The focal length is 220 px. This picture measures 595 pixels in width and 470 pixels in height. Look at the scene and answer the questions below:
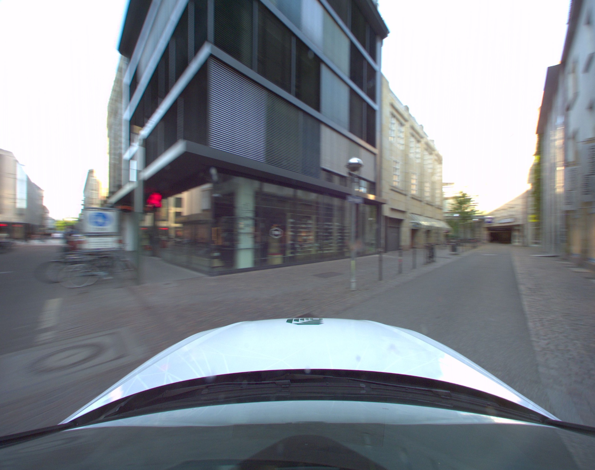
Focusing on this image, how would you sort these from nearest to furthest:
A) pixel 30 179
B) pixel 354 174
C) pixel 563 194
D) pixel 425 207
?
pixel 354 174, pixel 563 194, pixel 425 207, pixel 30 179

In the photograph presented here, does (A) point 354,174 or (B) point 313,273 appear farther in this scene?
(B) point 313,273

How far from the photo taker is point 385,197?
59.5 feet

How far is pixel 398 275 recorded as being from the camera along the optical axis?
839 cm

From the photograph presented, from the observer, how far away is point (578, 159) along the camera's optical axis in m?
8.51

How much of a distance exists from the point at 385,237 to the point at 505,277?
1119 centimetres

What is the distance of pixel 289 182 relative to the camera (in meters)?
10.3

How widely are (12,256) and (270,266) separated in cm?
2035

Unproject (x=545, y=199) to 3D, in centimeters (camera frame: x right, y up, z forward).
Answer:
(2498, 351, 2280)

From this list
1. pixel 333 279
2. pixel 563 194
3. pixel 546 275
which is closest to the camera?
pixel 333 279

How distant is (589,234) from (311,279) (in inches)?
539

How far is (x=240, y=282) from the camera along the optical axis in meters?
6.68

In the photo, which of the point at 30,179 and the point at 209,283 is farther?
the point at 30,179

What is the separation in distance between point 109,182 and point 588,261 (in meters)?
44.5

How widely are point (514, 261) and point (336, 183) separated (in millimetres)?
10809

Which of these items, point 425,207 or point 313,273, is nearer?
point 313,273

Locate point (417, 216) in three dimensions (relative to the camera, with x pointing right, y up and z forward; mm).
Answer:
(12196, 1837, 23441)

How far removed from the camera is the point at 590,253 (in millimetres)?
10444

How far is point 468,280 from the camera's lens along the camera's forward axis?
7.39 meters

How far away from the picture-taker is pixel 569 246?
528 inches

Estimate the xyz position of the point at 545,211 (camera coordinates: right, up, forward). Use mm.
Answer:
(24911, 2241, 22713)

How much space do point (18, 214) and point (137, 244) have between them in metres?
66.2

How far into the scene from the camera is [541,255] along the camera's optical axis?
51.0ft
